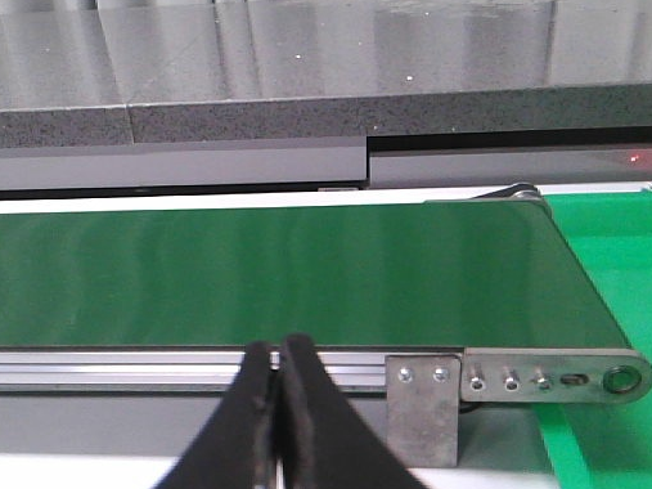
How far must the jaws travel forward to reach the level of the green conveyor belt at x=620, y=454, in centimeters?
15.5
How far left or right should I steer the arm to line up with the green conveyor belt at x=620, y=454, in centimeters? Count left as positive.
-16.6
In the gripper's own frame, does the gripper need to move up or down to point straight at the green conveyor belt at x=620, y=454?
down
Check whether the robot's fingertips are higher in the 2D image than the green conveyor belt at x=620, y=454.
yes
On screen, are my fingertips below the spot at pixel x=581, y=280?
yes
